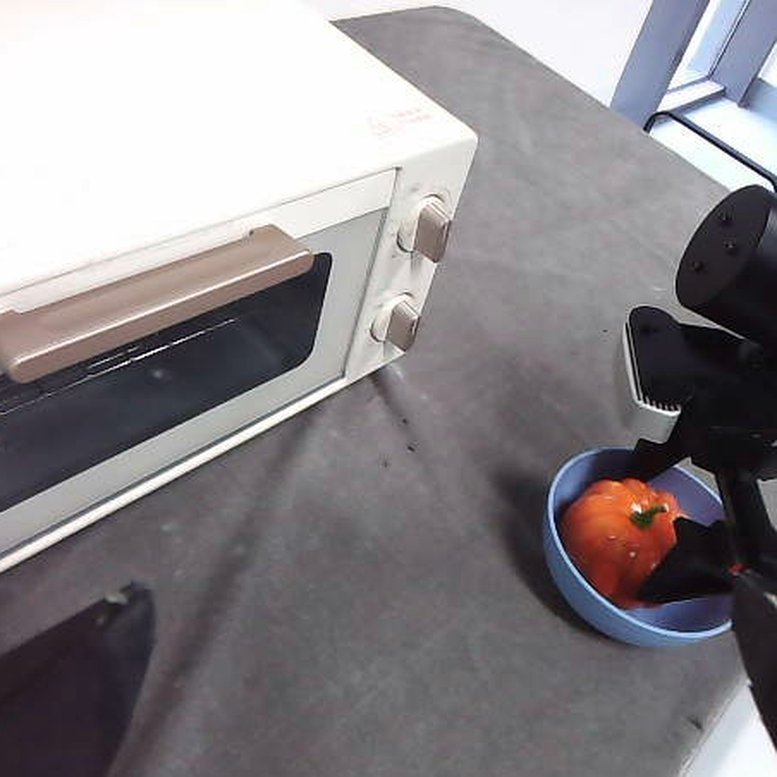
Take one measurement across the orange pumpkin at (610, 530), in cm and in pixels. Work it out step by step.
True span ~ 6.5 cm
Endpoints: (567, 507), (661, 558)
Apparent span = sqrt((661 - 567)**2 + (558 - 507)**2) = 107 px
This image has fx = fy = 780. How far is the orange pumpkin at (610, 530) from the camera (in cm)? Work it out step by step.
Depth = focal length * true span / apparent span = 780 * 6.5 / 107 = 47.4 cm
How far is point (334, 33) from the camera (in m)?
0.47
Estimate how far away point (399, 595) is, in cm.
46.9
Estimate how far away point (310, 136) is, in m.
0.39
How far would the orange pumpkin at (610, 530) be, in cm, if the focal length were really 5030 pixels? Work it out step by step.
Depth = focal length * true span / apparent span = 5030 * 6.5 / 107 = 305.6 cm
